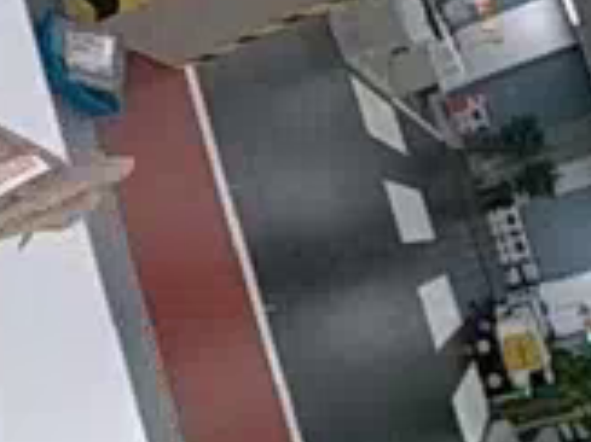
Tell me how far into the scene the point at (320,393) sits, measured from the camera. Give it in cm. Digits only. 357
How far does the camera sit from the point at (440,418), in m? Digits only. 6.03
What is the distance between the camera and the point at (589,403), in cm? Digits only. 837
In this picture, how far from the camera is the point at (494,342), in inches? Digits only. 361
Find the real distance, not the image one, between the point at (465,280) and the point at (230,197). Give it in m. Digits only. 7.22
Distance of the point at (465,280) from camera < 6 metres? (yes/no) no
